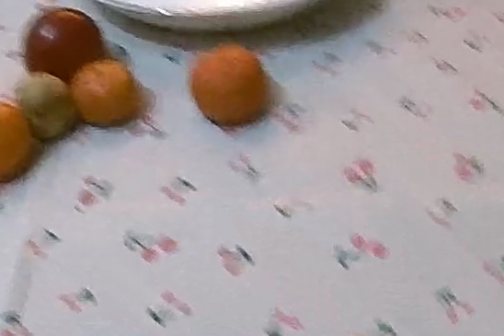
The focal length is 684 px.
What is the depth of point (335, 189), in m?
0.271
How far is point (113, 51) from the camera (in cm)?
35.5
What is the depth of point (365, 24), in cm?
34.8
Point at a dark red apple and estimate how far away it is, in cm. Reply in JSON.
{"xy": [63, 42], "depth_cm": 31.6}
